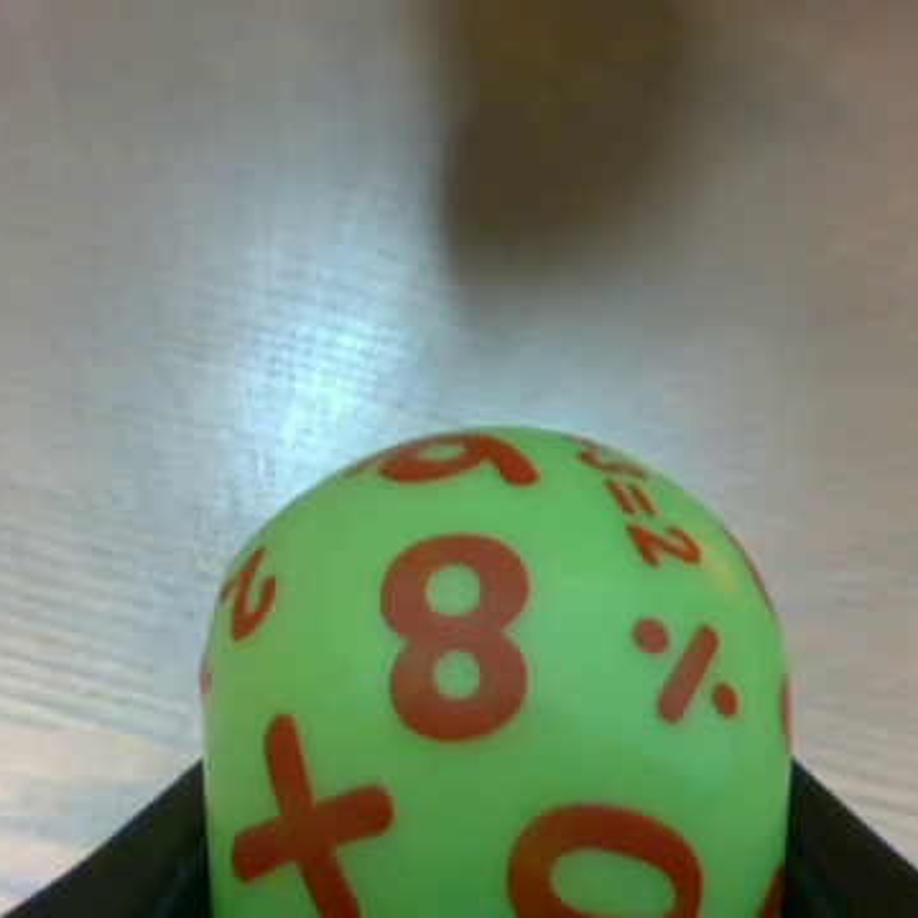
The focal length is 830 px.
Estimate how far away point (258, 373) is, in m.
0.169
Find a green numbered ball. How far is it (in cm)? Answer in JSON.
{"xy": [498, 702], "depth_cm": 5.6}
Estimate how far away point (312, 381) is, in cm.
17.0
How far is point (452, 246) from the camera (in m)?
0.156
